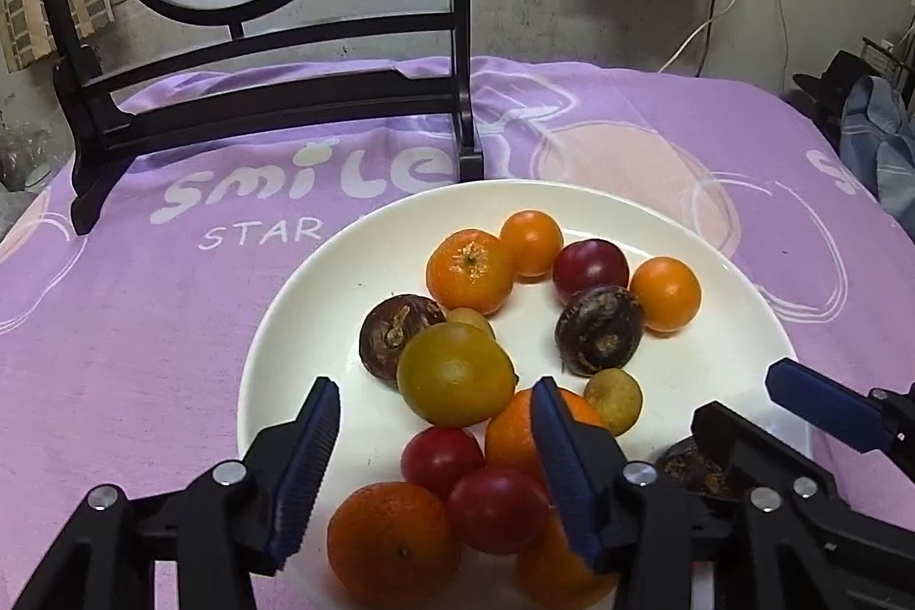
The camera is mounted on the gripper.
The distance from the camera to the round yellow-green fruit at (455, 374) is 5.6 inches.
The distance from the camera to the round white plate at (296, 352) is 7.7 inches.
The distance from the camera to the small orange mandarin at (394, 545) is 4.5 inches.
The breadth of the round yellow-green fruit at (455, 374) is about 1.5 inches.
